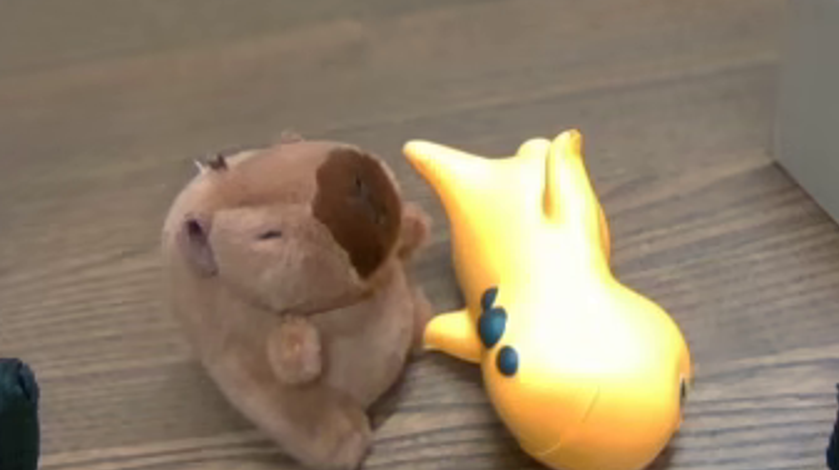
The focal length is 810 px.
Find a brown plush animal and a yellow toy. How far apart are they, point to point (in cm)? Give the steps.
Brown plush animal: at (295, 230), depth ~ 24.6 cm
Yellow toy: at (571, 339), depth ~ 23.8 cm
Gap across the image ~ 8.8 cm
Depth gap = 24.6 - 23.8 = 0.8 cm
Distance = sqrt(gap across the image**2 + depth gap**2) = sqrt(8.8**2 + 0.8**2) = 8.8 cm
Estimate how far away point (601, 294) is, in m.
0.252
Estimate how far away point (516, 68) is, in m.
0.509
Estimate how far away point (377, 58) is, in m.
0.553
